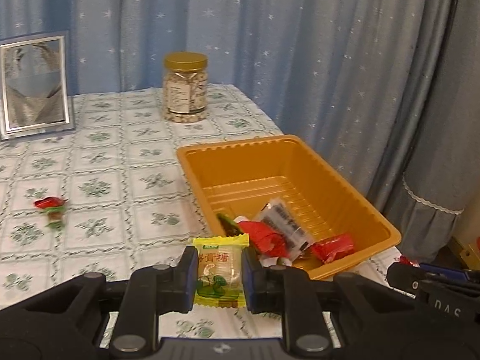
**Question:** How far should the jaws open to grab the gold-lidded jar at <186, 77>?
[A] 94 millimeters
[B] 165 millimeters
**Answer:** A

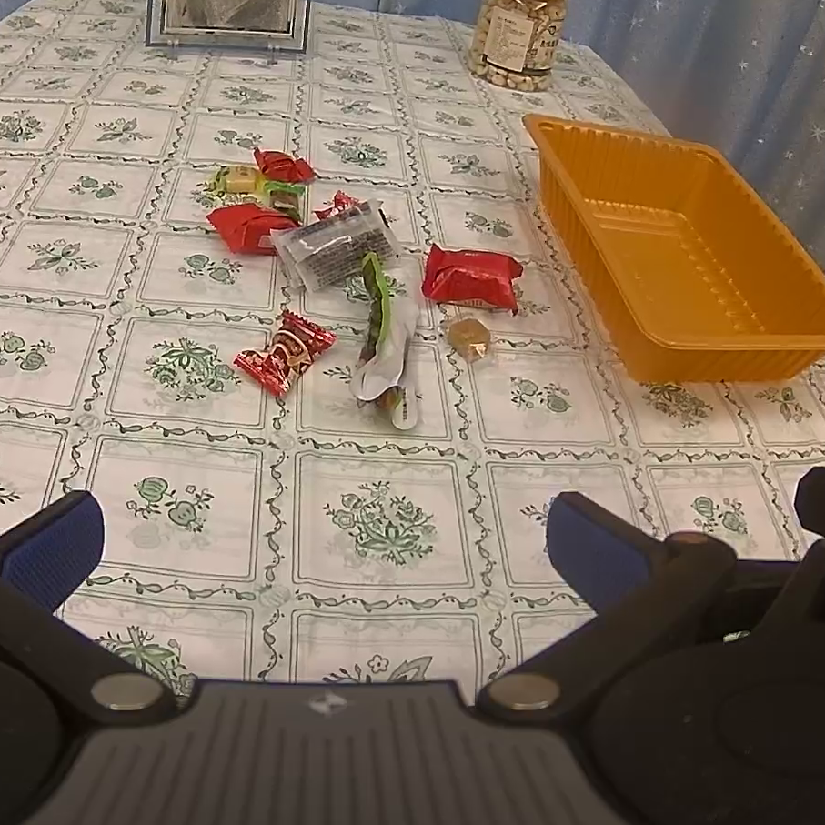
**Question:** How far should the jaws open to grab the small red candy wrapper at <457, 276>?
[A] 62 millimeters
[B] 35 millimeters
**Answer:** B

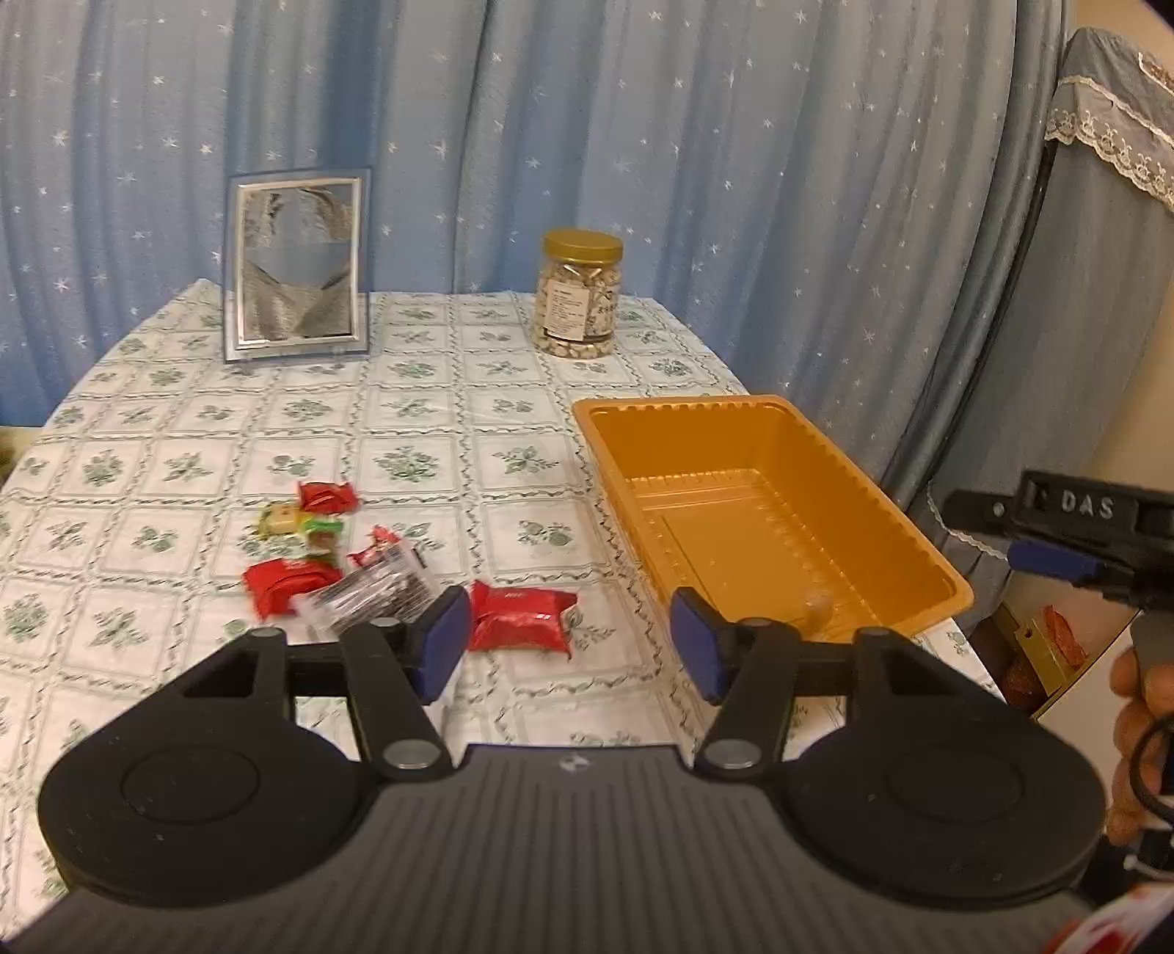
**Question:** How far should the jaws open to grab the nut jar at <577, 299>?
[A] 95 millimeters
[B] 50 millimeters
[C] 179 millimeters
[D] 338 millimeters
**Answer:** A

